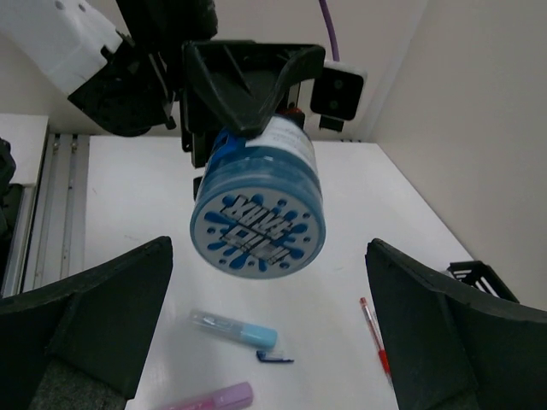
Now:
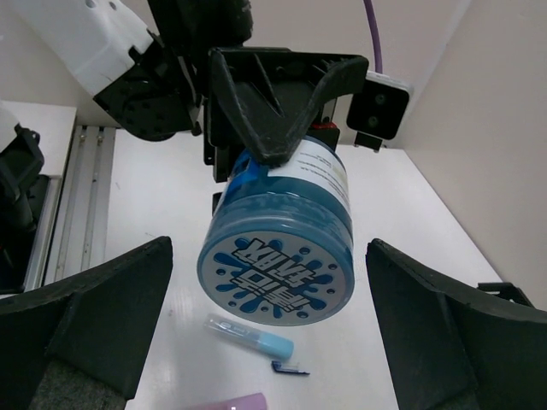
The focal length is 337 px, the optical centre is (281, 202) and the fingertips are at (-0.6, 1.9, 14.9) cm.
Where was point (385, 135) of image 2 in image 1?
[346, 116]
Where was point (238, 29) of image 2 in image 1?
[204, 26]
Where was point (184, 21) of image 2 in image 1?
[153, 20]
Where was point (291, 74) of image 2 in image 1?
[258, 63]
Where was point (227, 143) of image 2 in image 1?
[203, 130]
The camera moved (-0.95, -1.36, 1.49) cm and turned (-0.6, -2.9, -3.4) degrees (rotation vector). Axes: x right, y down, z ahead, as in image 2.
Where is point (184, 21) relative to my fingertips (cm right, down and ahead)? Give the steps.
Match in image 1: (153, 20)
Lens distortion: small
Corrected for the turn = (153, 20) rotated by (0.6, 2.9, 3.4) degrees = (182, 12)
Parallax in y = 12 - 21 = -9 px, too small to triangulate
Depth by eye: about 24.1 cm
Right of the camera: about -7.0 cm
Down from the camera: about -13.1 cm
Offset = (right, down, depth) - fingertips = (-7.0, -13.1, 24.1) - (-0.6, 1.9, 14.9) = (-6.4, -15.0, 9.2) cm
If I closed now, would that point be between the fingertips? no
